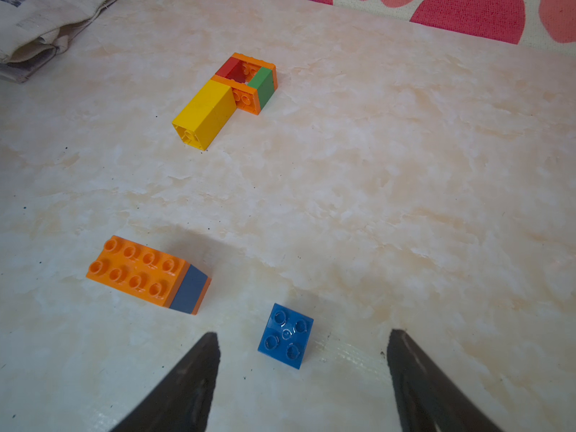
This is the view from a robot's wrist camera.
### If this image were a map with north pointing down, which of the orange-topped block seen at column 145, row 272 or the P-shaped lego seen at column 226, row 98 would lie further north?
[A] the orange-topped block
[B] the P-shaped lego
[A]

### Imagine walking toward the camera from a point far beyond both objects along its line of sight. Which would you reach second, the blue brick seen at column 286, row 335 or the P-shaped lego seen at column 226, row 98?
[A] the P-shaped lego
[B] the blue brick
[B]

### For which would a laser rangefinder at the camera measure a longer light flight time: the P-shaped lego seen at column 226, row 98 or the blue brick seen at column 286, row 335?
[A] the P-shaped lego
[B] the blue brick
[A]

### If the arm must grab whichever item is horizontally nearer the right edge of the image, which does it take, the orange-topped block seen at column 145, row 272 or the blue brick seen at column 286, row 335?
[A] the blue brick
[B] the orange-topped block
[A]

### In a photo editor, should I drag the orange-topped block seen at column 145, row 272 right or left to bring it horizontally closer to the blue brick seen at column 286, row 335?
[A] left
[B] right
[B]

